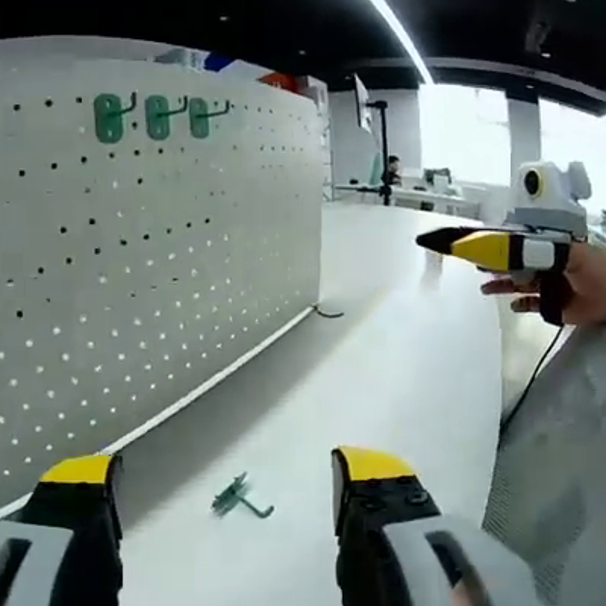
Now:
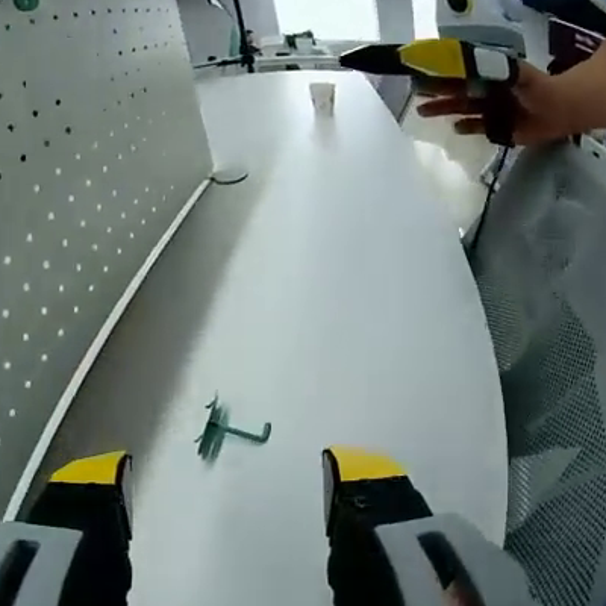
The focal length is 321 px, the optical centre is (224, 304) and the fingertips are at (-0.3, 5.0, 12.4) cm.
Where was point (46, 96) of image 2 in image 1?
[201, 208]
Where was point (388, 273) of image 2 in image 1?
[422, 426]
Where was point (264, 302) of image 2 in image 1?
[314, 420]
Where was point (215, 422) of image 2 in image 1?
[235, 491]
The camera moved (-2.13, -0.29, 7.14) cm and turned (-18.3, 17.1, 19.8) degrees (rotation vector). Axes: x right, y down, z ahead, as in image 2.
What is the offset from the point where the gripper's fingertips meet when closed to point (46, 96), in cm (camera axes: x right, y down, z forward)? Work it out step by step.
Match in image 1: (201, 208)
Lens distortion: too large to triangulate
Estimated depth ≈ 17.4 cm
Right of the camera ≈ -13.3 cm
Down from the camera ≈ -15.6 cm
From the fingertips = (right, down, depth) - fingertips = (-13.3, -15.6, 17.4) - (-0.3, 5.0, 12.4) = (-13.0, -20.6, 5.0) cm
If I closed now, would that point be between the fingertips? no
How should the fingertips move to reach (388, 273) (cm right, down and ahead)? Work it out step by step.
Match in image 1: (422, 426)
Lens distortion: too large to triangulate
Estimated depth ≈ 28.3 cm
Right of the camera ≈ 16.0 cm
Down from the camera ≈ -3.1 cm
From the fingertips = (right, down, depth) - fingertips = (16.0, -3.1, 28.3) - (-0.3, 5.0, 12.4) = (16.3, -8.1, 15.9) cm
If I closed now, would that point be between the fingertips? no
